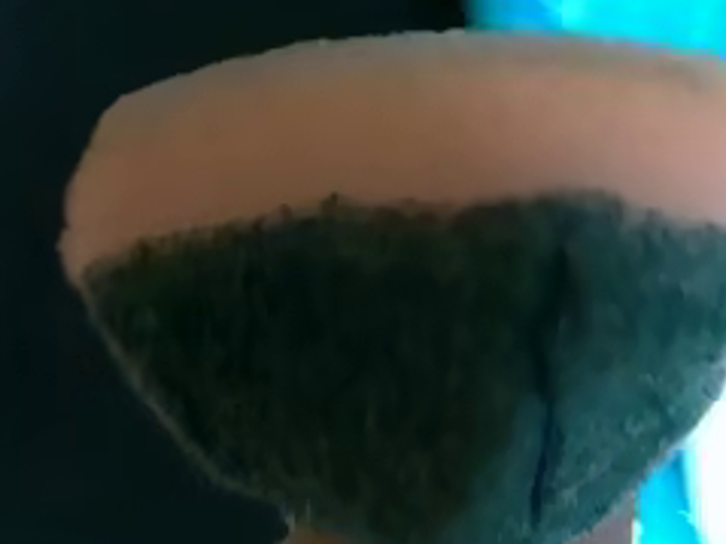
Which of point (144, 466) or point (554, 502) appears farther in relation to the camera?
point (144, 466)

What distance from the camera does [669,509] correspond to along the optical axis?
245mm

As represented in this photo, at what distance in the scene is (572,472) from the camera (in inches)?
3.00

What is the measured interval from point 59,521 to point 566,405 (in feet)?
0.668

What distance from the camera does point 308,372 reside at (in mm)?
73

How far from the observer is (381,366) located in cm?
7.1

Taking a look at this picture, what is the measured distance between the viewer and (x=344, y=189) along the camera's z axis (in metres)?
0.069

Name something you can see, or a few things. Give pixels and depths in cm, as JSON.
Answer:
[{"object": "sponge", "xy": [435, 299], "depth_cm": 6.8}]

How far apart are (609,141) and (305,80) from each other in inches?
0.94

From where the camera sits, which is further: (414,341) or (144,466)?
(144,466)

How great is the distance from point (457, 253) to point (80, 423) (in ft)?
0.628

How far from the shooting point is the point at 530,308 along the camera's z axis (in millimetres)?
68

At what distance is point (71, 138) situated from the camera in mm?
220

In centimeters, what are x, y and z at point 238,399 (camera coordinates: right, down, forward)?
(-0.9, 1.0, 7.5)

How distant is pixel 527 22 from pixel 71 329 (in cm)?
12.4

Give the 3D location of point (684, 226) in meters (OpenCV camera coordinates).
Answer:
(0.023, -0.003, 0.070)

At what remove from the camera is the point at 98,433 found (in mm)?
241
